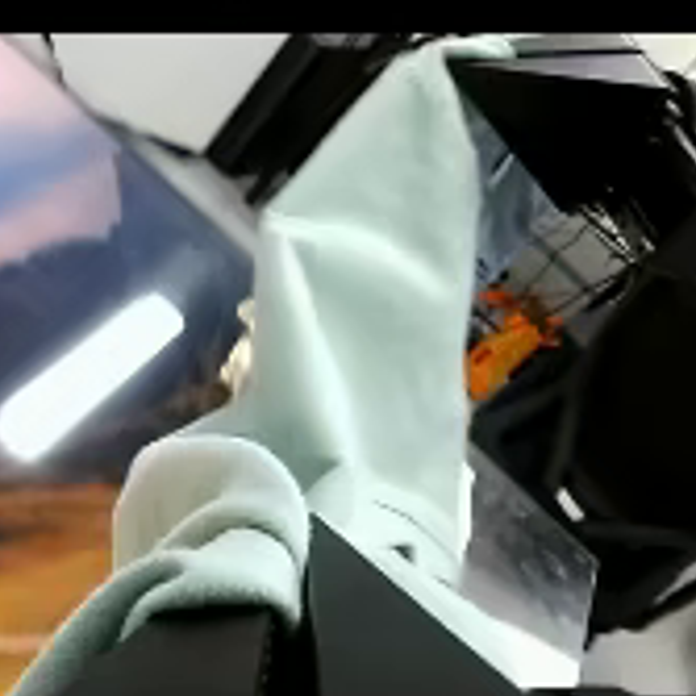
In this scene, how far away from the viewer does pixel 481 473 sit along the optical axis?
1.209 meters

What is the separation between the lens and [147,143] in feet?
3.982

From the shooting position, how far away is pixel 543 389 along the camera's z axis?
1849mm

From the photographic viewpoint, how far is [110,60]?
122.2cm

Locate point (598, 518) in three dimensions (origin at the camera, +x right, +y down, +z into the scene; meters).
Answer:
(0.451, 0.309, 1.822)

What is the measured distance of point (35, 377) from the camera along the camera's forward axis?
0.839 m

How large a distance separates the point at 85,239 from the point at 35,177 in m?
0.090

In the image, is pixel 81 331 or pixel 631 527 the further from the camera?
pixel 631 527

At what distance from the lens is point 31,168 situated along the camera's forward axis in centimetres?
103.4

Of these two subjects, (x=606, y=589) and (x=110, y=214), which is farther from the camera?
(x=606, y=589)

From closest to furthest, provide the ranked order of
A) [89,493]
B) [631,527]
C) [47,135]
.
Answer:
[89,493] → [47,135] → [631,527]

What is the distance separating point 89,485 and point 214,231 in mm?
448

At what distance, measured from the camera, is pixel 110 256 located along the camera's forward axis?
1.015 m

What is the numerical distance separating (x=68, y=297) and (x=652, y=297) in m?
1.031

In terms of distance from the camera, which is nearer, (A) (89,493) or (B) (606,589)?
(A) (89,493)

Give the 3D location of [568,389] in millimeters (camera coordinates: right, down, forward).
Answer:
(385, 74, 1774)

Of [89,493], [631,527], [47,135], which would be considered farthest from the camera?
[631,527]

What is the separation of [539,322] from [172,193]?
191.6cm

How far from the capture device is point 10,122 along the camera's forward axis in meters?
1.049

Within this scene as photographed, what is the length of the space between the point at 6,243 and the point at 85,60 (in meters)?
0.366

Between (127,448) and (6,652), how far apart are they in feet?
0.773

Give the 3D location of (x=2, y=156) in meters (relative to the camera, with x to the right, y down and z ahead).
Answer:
(-0.353, -0.196, 1.014)

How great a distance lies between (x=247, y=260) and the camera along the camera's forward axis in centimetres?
117.5
